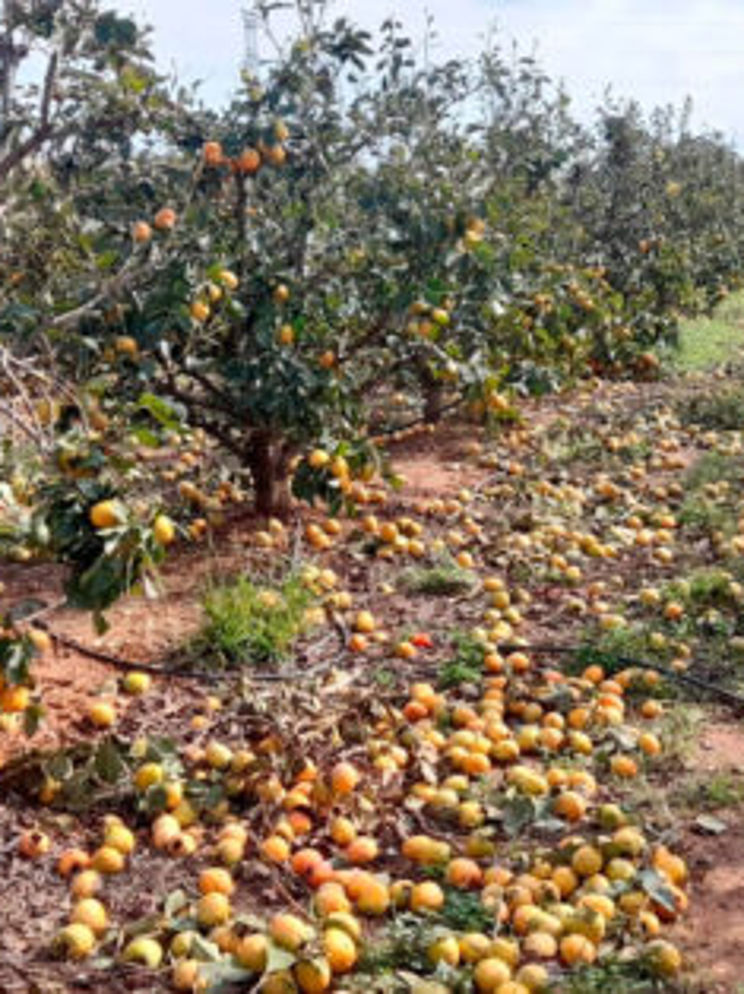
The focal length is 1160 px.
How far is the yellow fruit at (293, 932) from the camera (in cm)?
271.1
